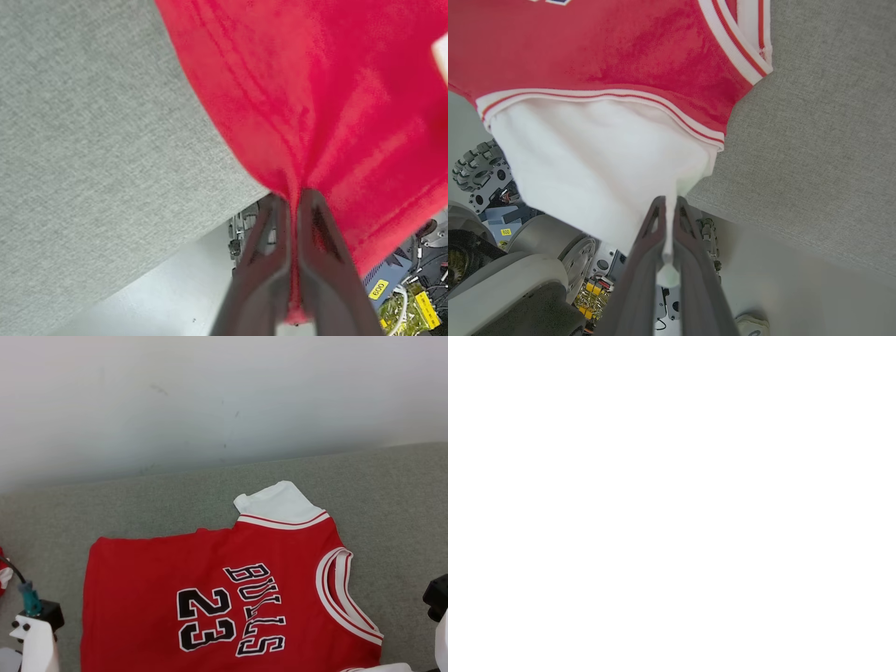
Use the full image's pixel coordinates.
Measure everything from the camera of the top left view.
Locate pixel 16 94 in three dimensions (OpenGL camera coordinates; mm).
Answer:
(-73, 26, -154)

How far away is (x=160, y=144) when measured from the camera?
16.6 centimetres

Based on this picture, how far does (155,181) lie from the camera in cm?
17.4

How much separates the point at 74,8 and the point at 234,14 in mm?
57

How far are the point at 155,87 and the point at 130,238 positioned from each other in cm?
7.1

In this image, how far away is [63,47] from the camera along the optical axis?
146 mm

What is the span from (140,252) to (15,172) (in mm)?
61

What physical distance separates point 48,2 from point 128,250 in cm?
10.7

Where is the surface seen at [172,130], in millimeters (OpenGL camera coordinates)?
(-20, 15, -162)

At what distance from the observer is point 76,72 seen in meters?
0.150

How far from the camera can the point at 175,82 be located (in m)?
0.153

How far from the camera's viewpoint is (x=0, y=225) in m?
0.180

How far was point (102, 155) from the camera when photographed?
0.167 m

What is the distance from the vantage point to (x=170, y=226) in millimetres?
186

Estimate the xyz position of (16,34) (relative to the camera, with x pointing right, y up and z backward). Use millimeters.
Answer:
(-70, 45, -144)

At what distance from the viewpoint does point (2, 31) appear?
144 mm
